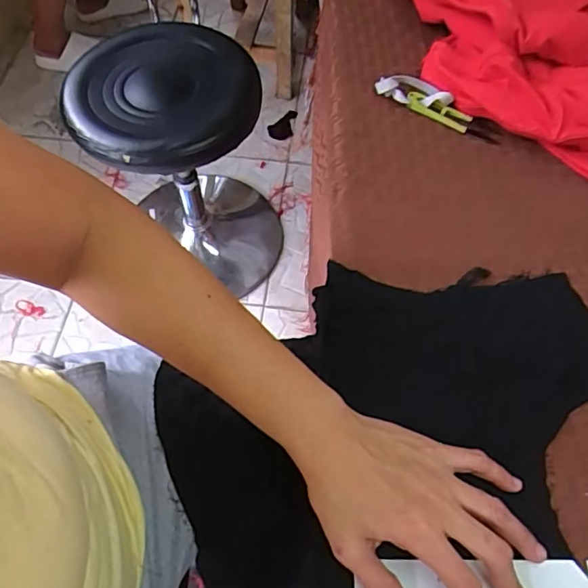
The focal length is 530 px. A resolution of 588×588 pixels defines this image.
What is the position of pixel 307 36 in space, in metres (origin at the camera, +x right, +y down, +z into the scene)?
(0.044, -0.807, 1.669)

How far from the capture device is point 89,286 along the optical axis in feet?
1.14

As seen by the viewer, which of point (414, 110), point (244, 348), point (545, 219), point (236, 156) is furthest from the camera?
point (236, 156)

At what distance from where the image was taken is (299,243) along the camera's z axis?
1.27m

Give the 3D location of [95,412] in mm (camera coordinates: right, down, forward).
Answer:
(-173, 103, 463)

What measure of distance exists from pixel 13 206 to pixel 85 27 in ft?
5.18

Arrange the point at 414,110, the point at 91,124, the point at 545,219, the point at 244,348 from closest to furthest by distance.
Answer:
the point at 244,348 < the point at 545,219 < the point at 414,110 < the point at 91,124

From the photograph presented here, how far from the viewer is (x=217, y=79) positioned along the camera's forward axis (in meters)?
0.88

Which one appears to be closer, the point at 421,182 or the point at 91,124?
the point at 421,182

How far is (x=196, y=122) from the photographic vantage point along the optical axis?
2.722 ft

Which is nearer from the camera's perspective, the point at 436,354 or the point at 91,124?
the point at 436,354

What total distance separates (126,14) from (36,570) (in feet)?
5.58

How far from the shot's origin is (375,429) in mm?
366

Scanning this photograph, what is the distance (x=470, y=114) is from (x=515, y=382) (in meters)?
0.28

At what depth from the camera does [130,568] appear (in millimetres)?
411

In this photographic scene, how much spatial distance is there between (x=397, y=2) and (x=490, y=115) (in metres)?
0.21

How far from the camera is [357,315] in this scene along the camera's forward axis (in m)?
0.43

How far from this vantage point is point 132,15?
5.287ft

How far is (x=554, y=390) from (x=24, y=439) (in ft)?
1.25

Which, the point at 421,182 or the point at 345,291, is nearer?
the point at 345,291

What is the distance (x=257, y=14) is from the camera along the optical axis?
4.778 feet

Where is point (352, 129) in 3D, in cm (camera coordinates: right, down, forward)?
(5.8, -16.4, 52.9)

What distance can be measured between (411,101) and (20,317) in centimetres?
97.6
